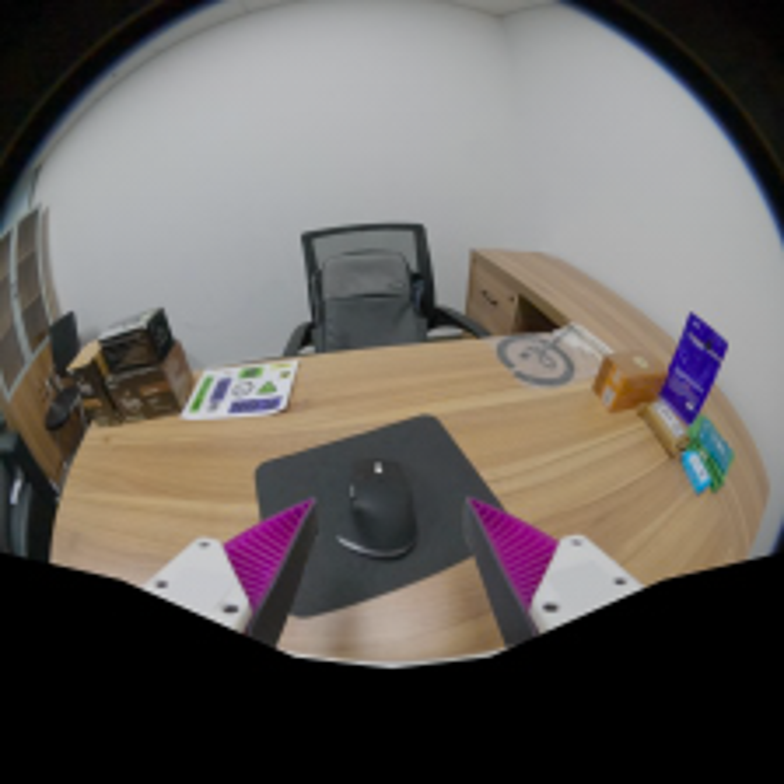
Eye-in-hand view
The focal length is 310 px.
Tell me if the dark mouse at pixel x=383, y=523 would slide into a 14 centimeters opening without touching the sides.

Yep.

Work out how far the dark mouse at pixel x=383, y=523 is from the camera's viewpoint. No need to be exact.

Roughly 27 centimeters.

